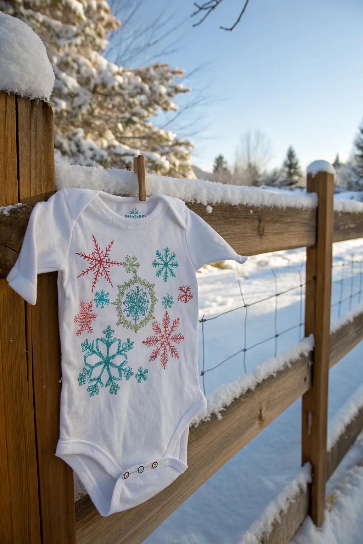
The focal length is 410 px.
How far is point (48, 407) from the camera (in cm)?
49.5
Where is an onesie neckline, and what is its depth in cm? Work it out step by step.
Pixel: (131, 201)
Edge pixels: (94, 203), (160, 215)
Size in pixels = √((160 - 94)² + (215 - 203)²) = 67 px
True size ≈ 8.8 cm
Depth = focal length × true size / size in pixels = 410 × 8.8 / 67 = 53.9 cm
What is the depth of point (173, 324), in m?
0.598
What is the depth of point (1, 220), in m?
0.439
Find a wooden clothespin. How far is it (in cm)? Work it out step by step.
Pixel: (141, 175)
Edge pixels: (139, 155), (144, 200)
Size in pixels = √((144 - 139)² + (200 - 155)²) = 45 px
True size ≈ 6.2 cm
Depth = focal length × true size / size in pixels = 410 × 6.2 / 45 = 56.5 cm
